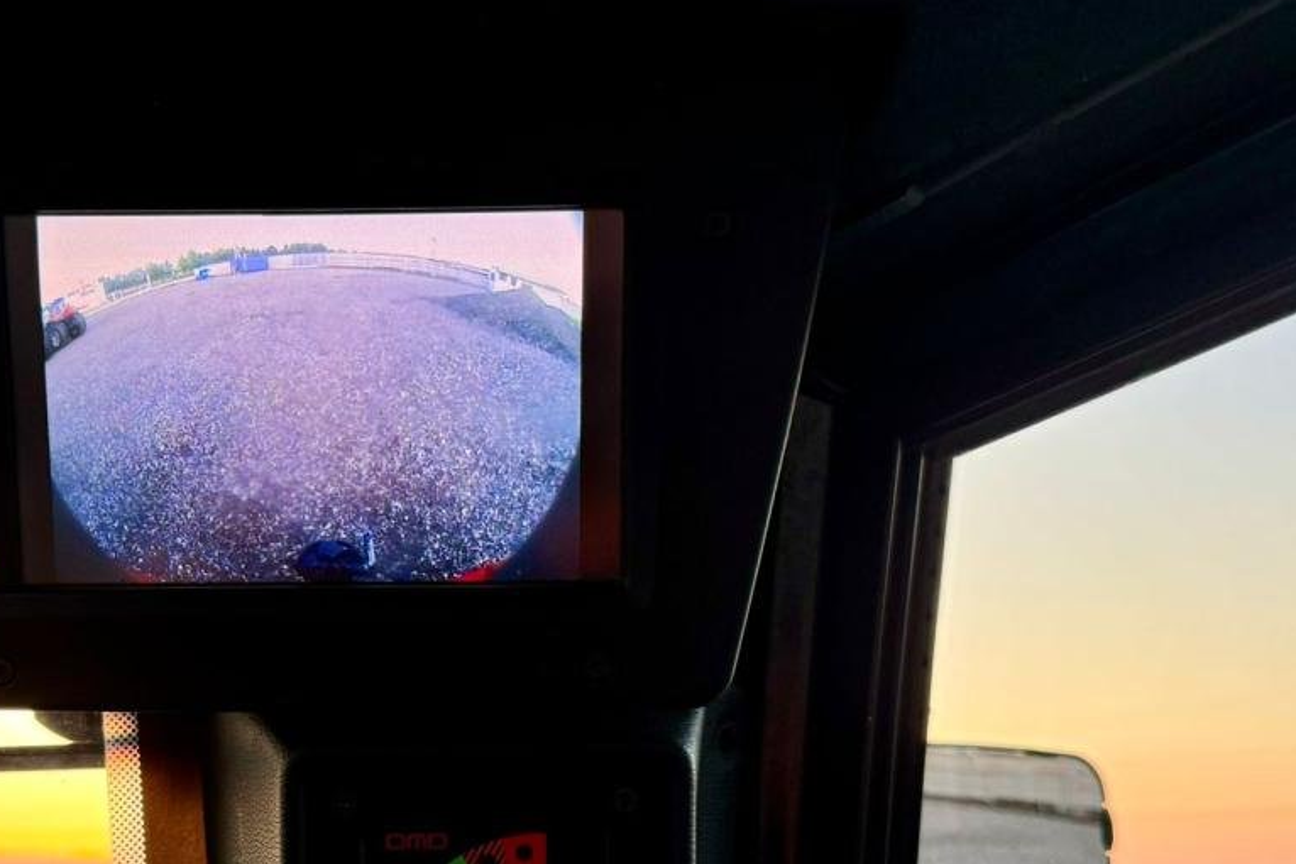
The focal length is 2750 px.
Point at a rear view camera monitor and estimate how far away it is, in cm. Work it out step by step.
Location: (318, 396)
Edges: (19, 396), (618, 399)
Apparent size = sqrt((618 - 19)**2 + (399 - 396)**2) = 599 px
Actual size ~ 14.7 cm
Distance from the camera = focal length * actual size / apparent size = 2750 * 14.7 / 599 = 67.5 cm
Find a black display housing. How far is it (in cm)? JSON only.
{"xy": [325, 638], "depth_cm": 68.6}
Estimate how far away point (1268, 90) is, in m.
0.651
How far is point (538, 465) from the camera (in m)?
0.676
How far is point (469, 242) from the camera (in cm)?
66.2
